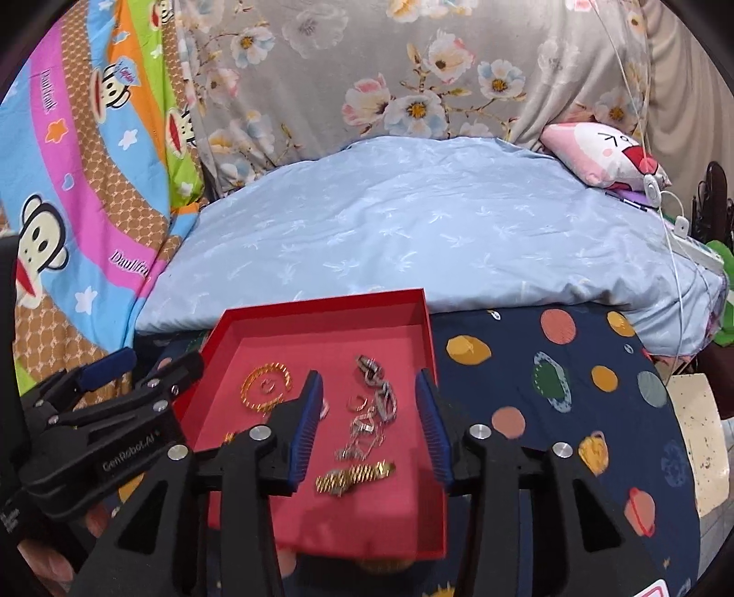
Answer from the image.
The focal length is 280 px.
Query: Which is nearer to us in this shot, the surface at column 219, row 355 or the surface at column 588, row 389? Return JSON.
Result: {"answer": "surface at column 588, row 389"}
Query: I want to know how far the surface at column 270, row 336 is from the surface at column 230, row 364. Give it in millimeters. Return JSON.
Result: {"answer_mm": 63}
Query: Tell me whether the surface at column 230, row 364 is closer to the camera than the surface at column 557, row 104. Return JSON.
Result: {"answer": true}
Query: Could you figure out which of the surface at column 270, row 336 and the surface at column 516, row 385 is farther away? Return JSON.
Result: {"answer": "surface at column 270, row 336"}
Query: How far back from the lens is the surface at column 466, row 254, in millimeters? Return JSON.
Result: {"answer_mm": 361}
